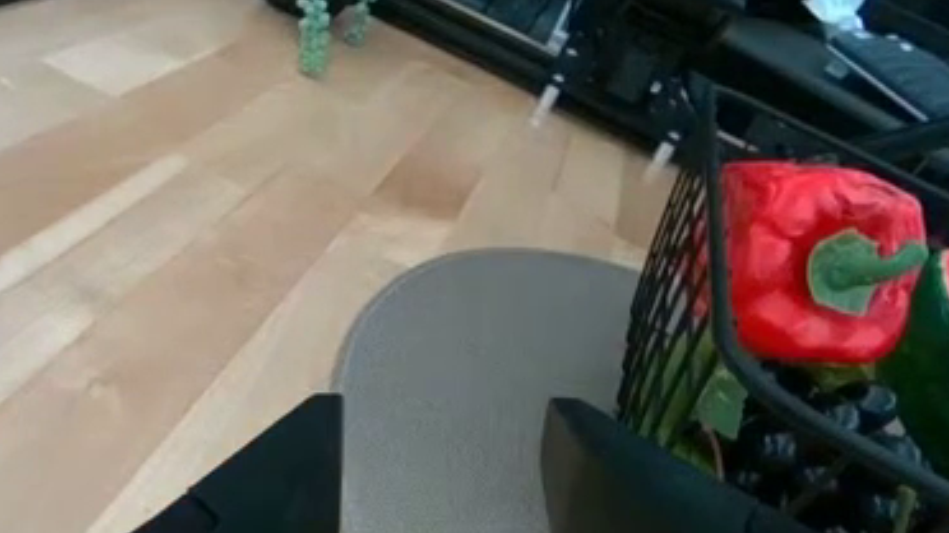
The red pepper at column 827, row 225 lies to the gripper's right.
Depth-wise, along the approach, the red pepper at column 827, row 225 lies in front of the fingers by 17.0 cm.
